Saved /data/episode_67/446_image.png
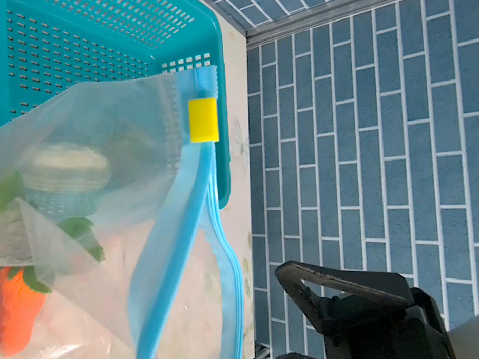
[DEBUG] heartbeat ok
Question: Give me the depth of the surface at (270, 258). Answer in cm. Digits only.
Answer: 91

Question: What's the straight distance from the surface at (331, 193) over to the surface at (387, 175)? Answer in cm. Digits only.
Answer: 11

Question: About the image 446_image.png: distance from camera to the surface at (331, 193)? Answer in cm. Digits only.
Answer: 86

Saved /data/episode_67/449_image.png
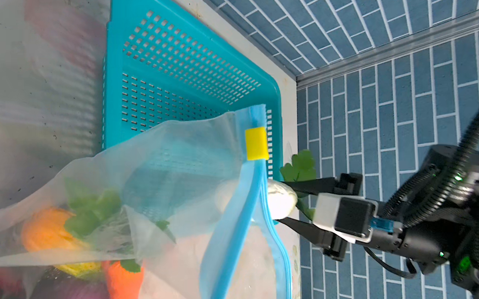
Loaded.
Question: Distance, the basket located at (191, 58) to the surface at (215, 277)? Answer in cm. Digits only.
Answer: 36

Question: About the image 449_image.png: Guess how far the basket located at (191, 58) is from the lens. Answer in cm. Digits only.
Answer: 40

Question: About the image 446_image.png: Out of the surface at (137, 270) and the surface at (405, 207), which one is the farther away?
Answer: surface at (405, 207)

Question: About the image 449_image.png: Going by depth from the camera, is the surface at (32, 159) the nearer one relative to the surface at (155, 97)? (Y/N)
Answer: Y.

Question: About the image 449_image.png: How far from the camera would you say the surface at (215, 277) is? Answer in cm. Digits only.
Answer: 9

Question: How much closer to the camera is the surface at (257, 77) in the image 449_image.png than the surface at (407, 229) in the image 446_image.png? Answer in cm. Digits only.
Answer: 31

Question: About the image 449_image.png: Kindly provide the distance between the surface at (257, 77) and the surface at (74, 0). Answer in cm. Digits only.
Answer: 30

